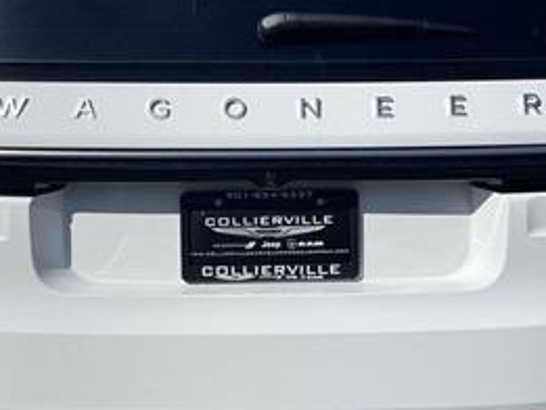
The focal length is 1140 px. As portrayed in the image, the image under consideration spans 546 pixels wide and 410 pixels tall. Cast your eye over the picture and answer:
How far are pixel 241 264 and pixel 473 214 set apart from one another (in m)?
0.48

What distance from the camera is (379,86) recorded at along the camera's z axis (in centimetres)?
226

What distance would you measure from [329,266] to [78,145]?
0.55m

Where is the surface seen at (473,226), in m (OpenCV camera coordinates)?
(0.40, 0.04, 2.29)

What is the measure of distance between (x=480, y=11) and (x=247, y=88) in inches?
20.9

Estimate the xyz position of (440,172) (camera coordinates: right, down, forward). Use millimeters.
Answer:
(328, -64, 2227)

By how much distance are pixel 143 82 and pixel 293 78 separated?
30cm

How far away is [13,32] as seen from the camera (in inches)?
91.0

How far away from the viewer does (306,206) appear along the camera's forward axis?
7.44 ft

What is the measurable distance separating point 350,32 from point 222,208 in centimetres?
44

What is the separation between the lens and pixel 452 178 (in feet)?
7.35

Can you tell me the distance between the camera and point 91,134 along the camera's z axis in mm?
2183

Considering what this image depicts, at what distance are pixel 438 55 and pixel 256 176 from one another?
0.45 meters

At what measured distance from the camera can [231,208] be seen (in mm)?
2254

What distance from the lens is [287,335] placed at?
225 centimetres

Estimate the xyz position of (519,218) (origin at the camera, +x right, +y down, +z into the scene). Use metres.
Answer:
(0.49, 0.03, 2.26)

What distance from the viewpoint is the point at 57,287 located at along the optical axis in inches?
88.4

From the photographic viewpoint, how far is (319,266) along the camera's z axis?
228cm
